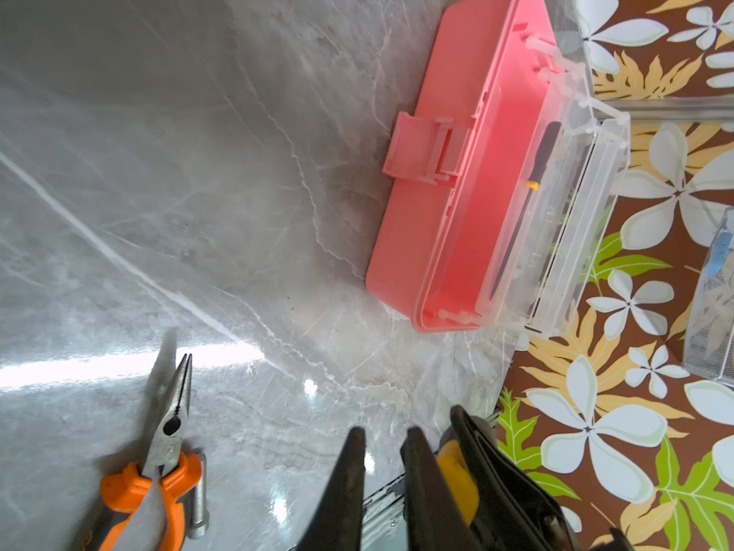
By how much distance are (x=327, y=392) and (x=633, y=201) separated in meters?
0.77

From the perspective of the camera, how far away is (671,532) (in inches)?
22.14

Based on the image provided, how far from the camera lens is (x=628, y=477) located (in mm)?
613

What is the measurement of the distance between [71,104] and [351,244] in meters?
0.18

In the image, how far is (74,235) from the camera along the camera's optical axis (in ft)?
0.49

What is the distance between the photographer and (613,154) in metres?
0.32

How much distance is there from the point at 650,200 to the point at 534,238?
0.54m

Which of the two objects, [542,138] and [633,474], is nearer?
[542,138]

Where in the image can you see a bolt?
(197, 496)

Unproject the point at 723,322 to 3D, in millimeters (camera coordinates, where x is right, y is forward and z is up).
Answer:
(605, 490, -74)

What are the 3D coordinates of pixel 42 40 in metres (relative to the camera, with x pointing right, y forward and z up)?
(-0.127, 0.127, 0.086)

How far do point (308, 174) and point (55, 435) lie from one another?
0.636 ft

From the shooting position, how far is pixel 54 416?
0.17 meters

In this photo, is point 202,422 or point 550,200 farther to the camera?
point 550,200

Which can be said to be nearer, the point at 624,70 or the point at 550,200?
the point at 550,200

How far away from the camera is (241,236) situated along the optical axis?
0.20 m

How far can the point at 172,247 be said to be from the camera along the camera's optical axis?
17.9 cm

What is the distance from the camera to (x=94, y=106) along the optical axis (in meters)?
0.14
